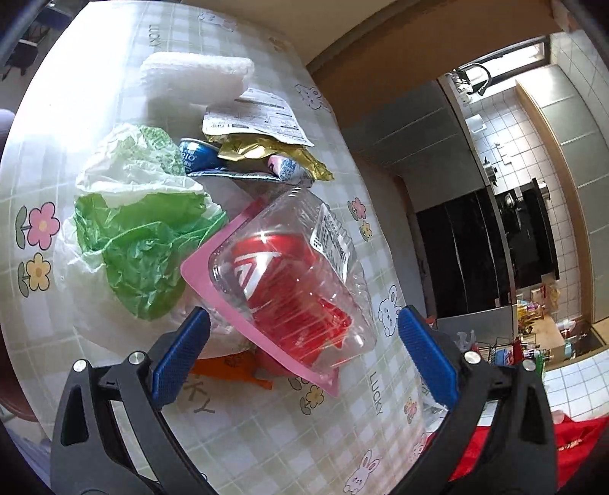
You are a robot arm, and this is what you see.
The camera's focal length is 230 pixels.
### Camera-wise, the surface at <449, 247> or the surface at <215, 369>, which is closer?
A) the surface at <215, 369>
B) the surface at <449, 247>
A

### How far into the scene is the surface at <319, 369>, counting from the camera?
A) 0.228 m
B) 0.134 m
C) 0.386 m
B

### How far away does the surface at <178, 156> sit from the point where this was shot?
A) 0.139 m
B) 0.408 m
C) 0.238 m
A

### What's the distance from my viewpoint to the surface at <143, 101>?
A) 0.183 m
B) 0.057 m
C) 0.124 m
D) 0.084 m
A

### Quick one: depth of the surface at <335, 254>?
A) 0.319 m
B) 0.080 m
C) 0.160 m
C

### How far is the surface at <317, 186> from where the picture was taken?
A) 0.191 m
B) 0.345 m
B

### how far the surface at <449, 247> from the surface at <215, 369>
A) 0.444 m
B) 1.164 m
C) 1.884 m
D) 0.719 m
C

